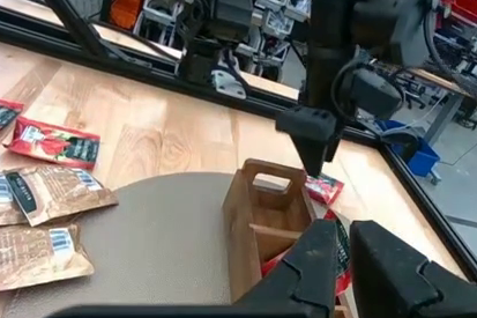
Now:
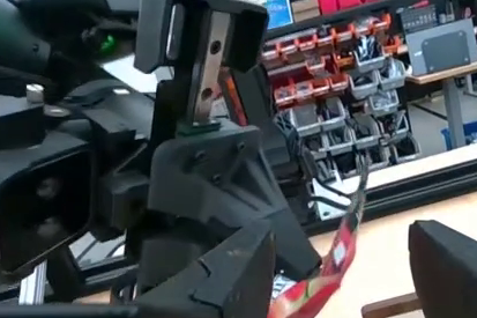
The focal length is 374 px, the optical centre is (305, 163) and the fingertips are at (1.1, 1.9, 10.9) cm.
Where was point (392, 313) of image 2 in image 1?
[265, 172]
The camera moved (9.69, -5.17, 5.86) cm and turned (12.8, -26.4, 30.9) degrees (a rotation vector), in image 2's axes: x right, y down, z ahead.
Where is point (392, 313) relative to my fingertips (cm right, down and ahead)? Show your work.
In image 1: (265, 172)
Lens distortion: small
Without the rotation = (265, 172) rotated by (-12.8, 26.4, -30.9) degrees = (473, 230)
Disparity in y = 230 − 313 = -83 px
Pixels from centre = 230 − 163 = 67 px
Depth = (focal length × move down − pixels from centre × move ahead) / disparity = (374 × (-5.17) − 67 × 5.86) / (-83) = (-1933.58 − 392.62) / (-83) = -2326.2 / (-83) = 28.0 cm
Right of the camera = (x − centre x) × depth / focal length = (392 − 305) × 28.0 / 374 = 6.5 cm
Down from the camera = (y − centre y) × depth / focal length = (313 − 163) × 28.0 / 374 = 11.2 cm
From the fingertips = (right, down, depth) − fingertips = (6.5, 11.2, 28.0) − (1.1, 1.9, 10.9) = (5.4, 9.3, 17.1) cm
Between the fingers? no
